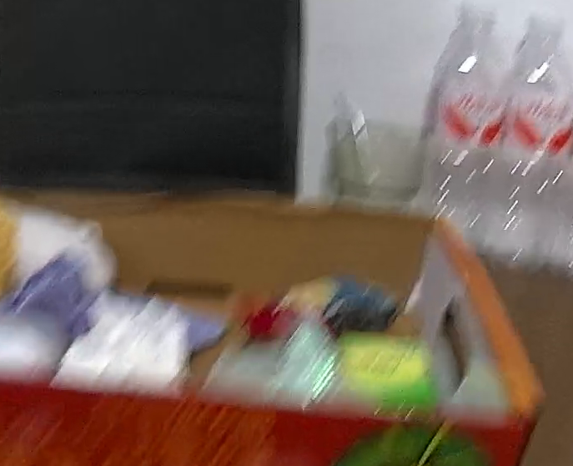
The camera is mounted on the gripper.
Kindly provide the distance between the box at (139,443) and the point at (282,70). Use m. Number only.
0.322

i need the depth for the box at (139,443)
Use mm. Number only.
199

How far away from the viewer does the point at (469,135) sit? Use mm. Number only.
507

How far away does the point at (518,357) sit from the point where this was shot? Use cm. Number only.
22.5

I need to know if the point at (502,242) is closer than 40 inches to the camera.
Yep

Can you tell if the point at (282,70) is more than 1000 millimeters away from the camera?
Nope

